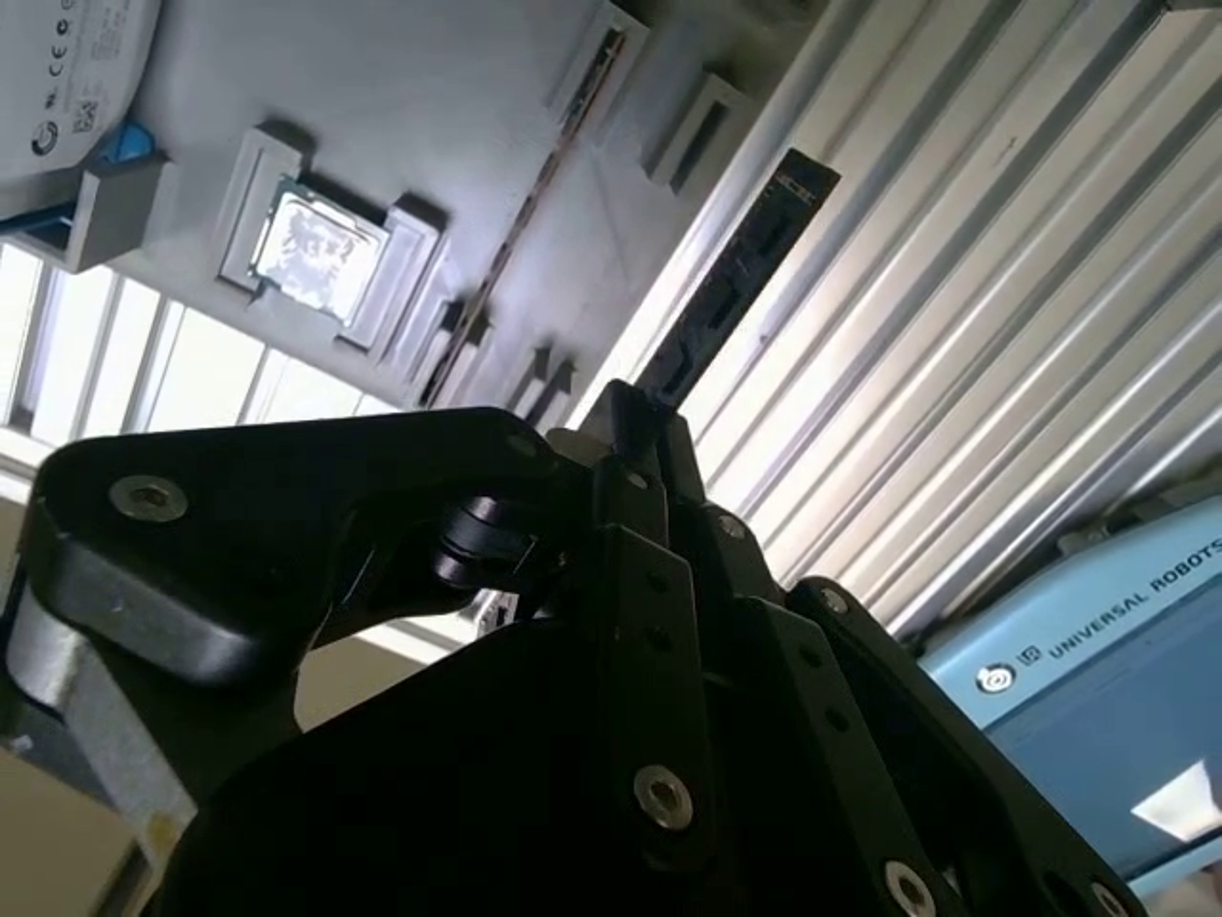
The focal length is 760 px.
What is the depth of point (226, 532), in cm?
7.3
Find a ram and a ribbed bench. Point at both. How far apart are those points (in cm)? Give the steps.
Ram: at (736, 287), depth ≈ 13.8 cm
Ribbed bench: at (993, 287), depth ≈ 27.7 cm
Offset across the image ≈ 12.3 cm
Depth offset = 27.7 - 13.8 = 13.9 cm
Total distance = √(offset across the image² + depth offset²) = √(12.3² + 13.9²) = 18.6 cm
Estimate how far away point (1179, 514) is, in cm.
29.9
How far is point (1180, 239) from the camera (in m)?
0.27
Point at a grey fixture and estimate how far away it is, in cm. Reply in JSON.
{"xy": [384, 98], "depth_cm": 23.7}
